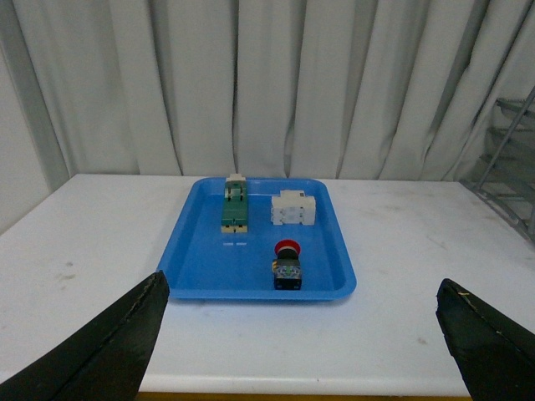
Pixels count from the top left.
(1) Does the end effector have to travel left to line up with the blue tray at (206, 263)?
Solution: yes
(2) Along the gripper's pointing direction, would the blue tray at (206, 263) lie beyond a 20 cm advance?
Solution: yes
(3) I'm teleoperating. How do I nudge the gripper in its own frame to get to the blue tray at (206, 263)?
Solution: 9.9 cm to the left, 25.7 cm down and 31.4 cm forward
